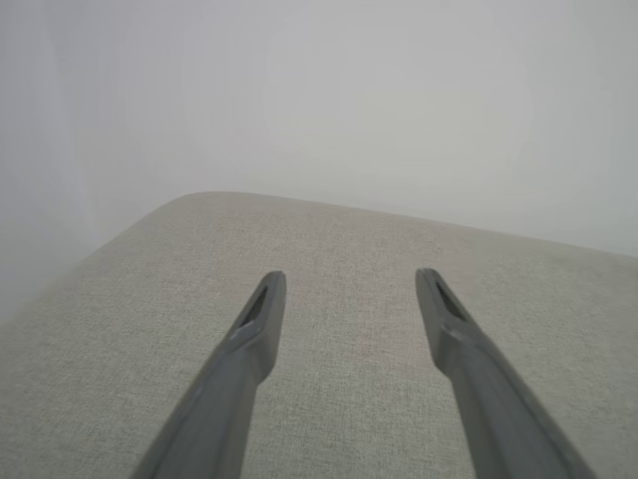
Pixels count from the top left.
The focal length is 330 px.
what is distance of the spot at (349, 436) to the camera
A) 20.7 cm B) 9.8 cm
A)
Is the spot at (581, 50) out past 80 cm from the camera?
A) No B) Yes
A)
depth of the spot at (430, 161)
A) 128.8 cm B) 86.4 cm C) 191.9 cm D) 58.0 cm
D)
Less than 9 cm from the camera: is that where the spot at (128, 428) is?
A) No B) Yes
A)
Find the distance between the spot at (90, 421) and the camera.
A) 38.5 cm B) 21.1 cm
B)
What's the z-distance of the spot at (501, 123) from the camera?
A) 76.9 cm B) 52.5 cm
B)
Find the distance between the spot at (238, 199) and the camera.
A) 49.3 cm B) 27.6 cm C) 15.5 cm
A)
